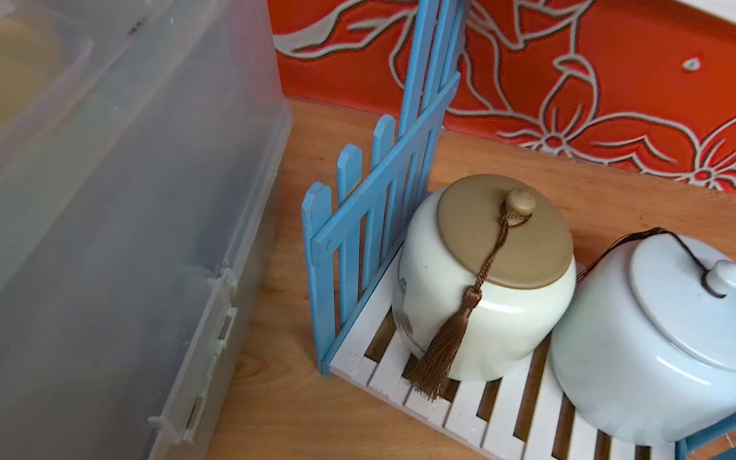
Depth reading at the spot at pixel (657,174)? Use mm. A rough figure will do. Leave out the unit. 572
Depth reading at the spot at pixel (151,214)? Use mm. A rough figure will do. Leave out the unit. 201
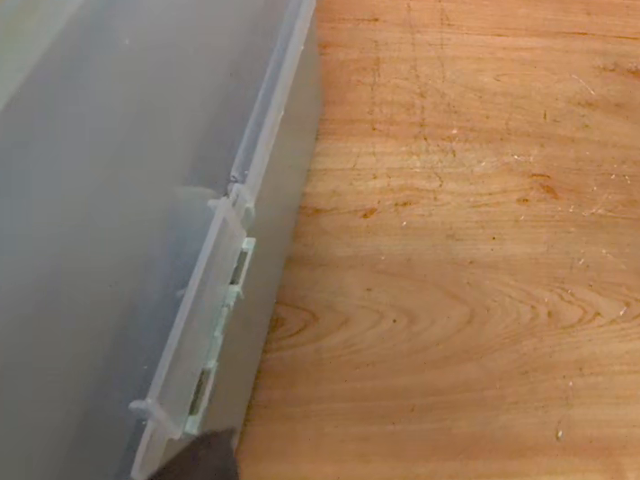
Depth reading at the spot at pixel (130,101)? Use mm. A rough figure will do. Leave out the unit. 229
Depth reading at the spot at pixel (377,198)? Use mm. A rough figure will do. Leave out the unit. 391
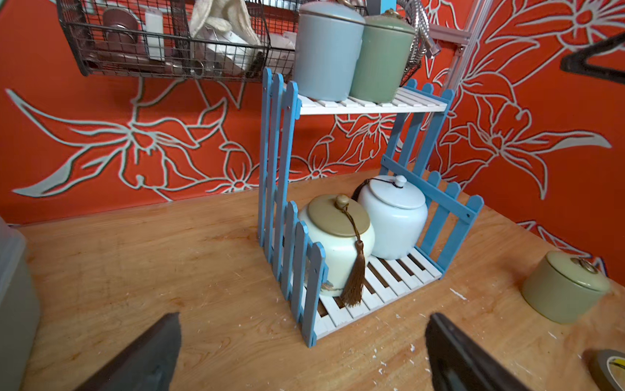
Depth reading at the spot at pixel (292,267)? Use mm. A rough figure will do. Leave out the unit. 359
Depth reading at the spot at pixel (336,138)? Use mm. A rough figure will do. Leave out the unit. 726
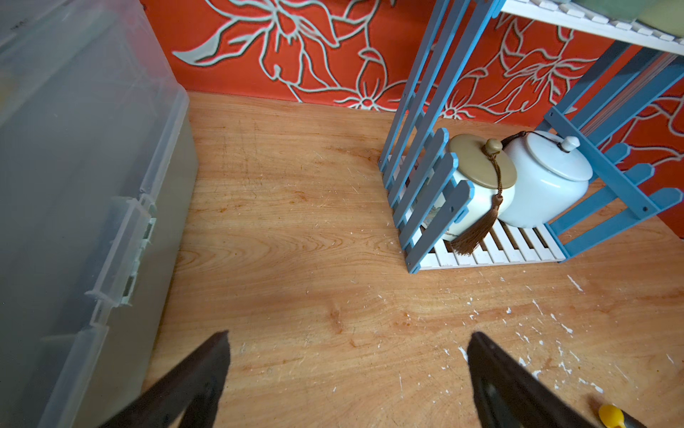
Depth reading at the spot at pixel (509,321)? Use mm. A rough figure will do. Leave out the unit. 331
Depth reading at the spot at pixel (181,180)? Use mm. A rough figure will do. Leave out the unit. 286
